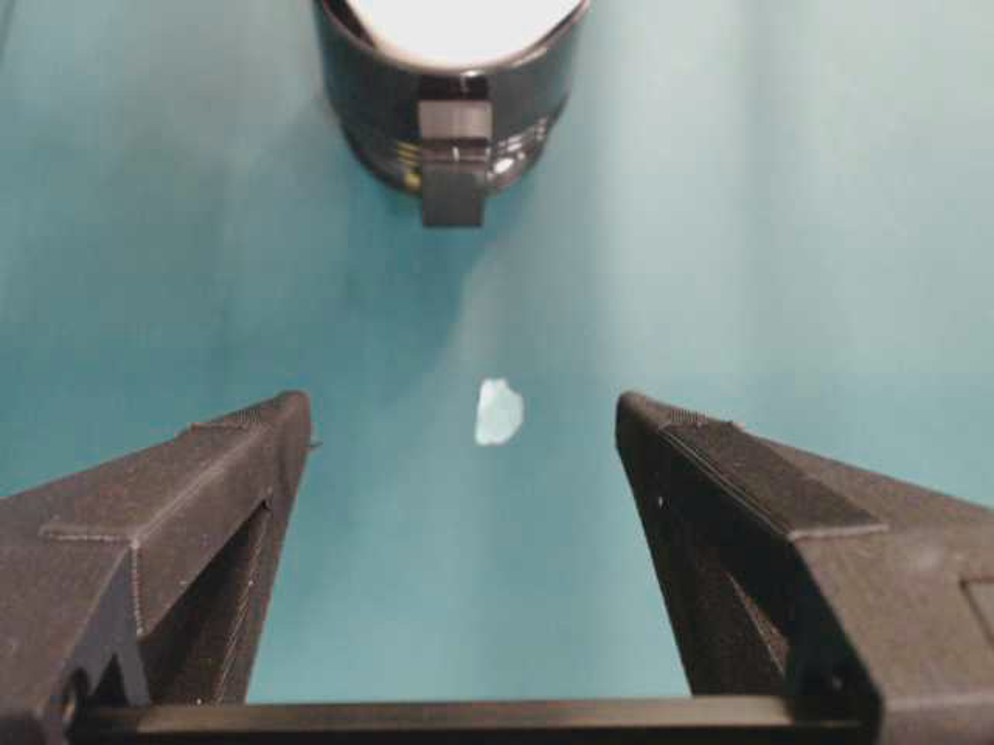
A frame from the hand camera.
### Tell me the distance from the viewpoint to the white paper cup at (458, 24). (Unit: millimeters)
217

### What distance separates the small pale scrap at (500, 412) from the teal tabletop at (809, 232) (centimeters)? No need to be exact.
11

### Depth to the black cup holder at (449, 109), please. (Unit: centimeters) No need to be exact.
22

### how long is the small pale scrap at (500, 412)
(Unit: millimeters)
19

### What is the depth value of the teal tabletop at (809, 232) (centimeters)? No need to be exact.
29

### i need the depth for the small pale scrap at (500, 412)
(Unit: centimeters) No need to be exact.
26

